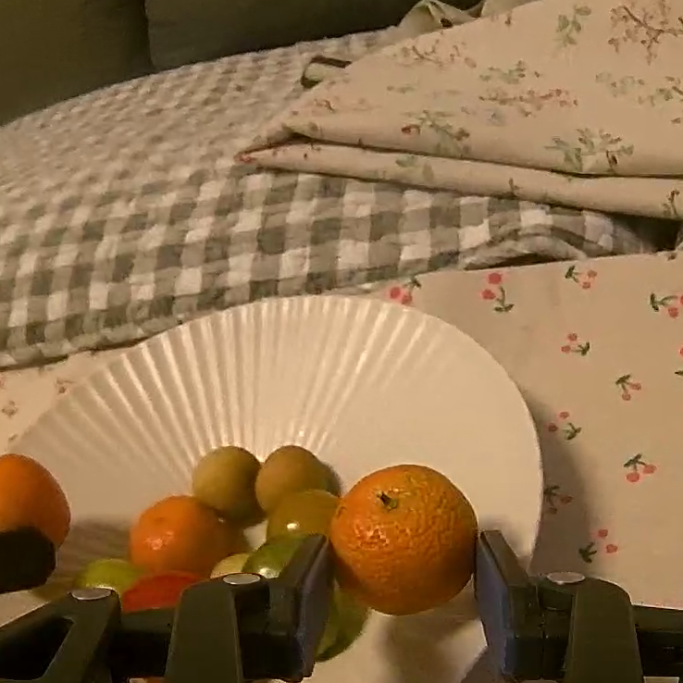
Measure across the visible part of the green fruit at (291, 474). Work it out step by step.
Physical size ≈ 2.6 cm
Edge pixels: (253, 487), (324, 464)
Apparent size = √((324 − 253)² + (487 − 464)²) = 75 px
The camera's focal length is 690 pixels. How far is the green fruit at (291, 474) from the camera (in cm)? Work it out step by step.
Depth = focal length × physical size / apparent size = 690 × 2.6 / 75 = 23.9 cm
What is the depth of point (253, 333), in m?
0.29
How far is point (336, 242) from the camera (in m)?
0.34
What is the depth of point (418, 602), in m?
0.13
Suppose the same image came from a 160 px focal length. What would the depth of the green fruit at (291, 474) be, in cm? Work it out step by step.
Depth = focal length × physical size / apparent size = 160 × 2.6 / 75 = 5.5 cm
